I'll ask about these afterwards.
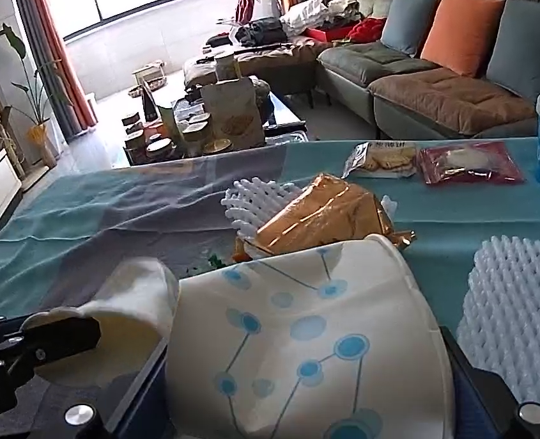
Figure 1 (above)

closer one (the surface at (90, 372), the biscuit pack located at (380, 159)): the surface at (90, 372)
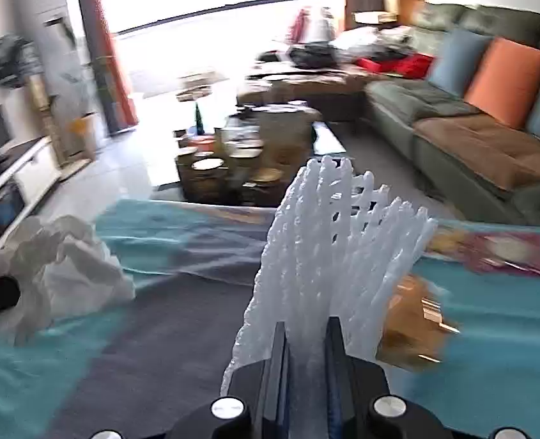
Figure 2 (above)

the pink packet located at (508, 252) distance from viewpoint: 31.5 cm
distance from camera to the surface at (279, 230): 15.5 cm
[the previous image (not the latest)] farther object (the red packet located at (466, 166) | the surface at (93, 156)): the surface at (93, 156)
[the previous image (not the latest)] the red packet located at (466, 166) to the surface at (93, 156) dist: 313.2 cm
